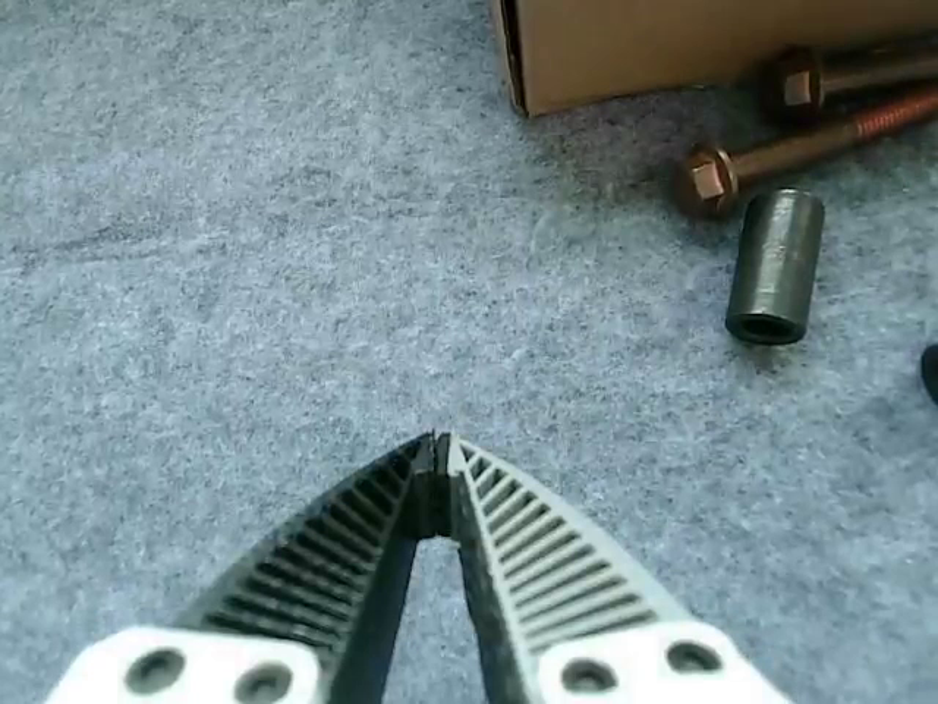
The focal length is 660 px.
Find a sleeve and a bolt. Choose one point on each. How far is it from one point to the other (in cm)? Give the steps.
Sleeve: at (773, 266), depth ≈ 14.8 cm
Bolt: at (821, 140), depth ≈ 16.2 cm
Difference across the image ≈ 3.7 cm
Depth difference = 16.2 − 14.8 = 1.4 cm
Straight-line distance = √(difference across the image² + depth difference²) = √(3.7² + 1.4²) = 4.0 cm
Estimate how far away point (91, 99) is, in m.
0.210
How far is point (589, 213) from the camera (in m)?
0.173
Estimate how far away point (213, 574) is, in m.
0.154
